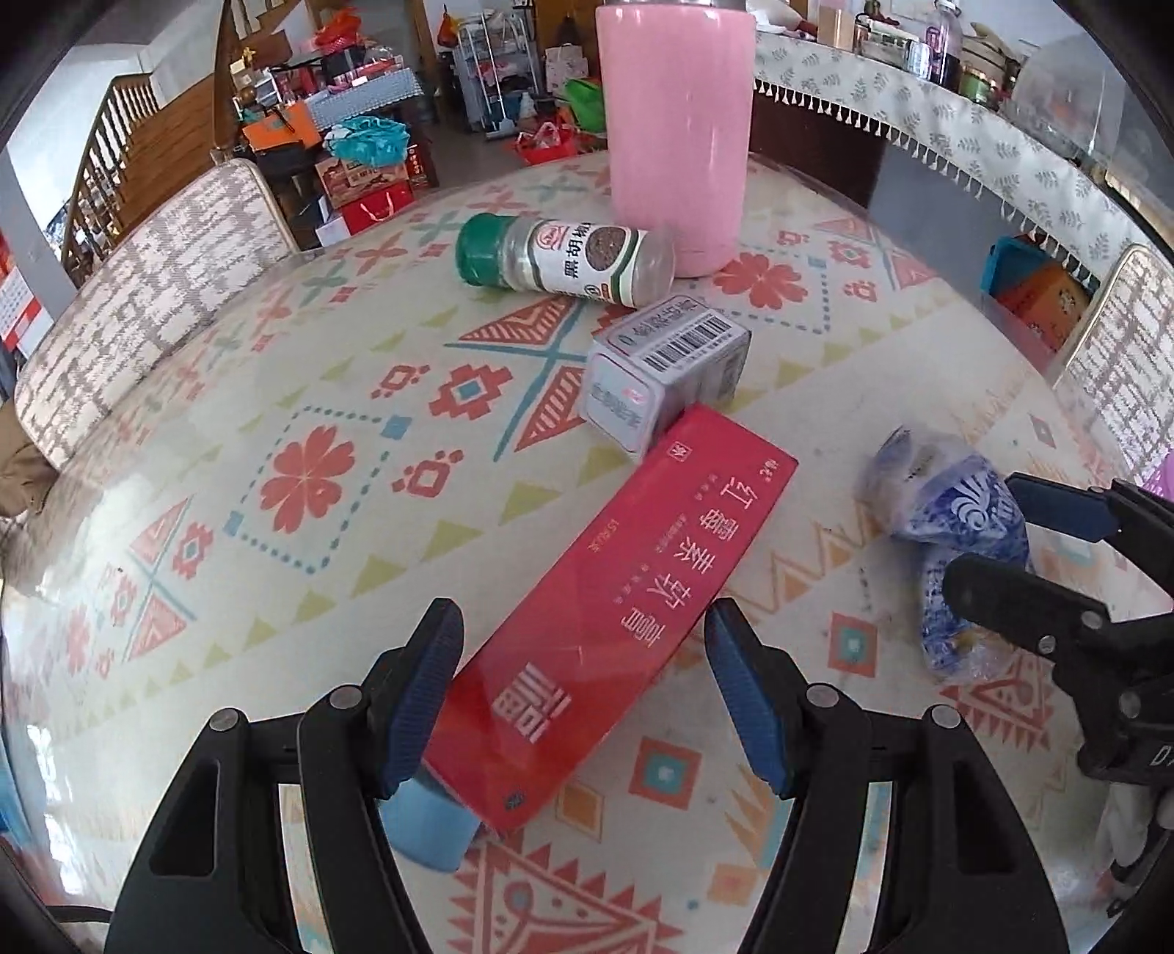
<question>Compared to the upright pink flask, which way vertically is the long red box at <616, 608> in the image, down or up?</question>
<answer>down</answer>
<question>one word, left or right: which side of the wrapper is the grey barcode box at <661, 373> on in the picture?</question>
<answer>left</answer>
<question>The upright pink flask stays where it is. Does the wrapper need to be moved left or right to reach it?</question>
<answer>left</answer>
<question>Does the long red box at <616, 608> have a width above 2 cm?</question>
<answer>yes</answer>
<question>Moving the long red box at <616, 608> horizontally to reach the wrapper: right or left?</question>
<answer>right</answer>
